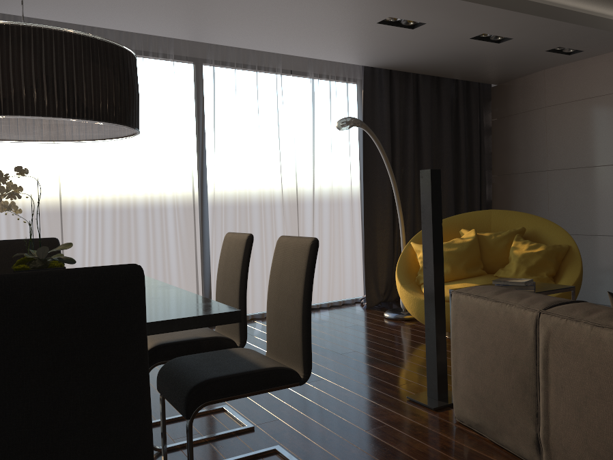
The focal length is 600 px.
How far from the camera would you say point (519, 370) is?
2.35m

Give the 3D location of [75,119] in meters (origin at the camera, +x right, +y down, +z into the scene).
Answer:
(-0.79, -0.38, 2.16)

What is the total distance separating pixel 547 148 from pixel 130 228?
4306 millimetres

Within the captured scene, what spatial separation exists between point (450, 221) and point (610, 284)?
5.98 feet

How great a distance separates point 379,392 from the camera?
348 centimetres

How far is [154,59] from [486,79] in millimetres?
3671

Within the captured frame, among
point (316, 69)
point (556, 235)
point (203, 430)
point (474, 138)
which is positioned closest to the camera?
point (203, 430)

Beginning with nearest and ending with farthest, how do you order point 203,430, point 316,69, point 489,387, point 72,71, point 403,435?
point 72,71 → point 489,387 → point 403,435 → point 203,430 → point 316,69

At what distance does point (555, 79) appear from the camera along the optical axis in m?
6.13

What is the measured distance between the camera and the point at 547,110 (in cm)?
625

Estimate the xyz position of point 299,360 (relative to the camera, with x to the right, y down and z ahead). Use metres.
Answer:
(-0.03, 0.52, 2.43)

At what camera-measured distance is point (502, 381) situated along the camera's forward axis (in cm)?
245

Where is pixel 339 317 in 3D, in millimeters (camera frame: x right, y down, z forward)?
(325, 850, 5879)

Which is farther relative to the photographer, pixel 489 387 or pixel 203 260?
pixel 203 260

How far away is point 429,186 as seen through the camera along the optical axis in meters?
3.19

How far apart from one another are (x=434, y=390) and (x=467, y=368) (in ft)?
1.92

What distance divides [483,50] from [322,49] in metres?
1.51

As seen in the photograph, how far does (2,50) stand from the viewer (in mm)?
2054

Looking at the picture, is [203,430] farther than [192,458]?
Yes

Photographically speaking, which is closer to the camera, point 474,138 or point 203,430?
point 203,430

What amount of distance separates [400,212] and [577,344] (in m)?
3.64

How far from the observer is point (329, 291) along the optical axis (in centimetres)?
643

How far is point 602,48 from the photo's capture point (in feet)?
17.6
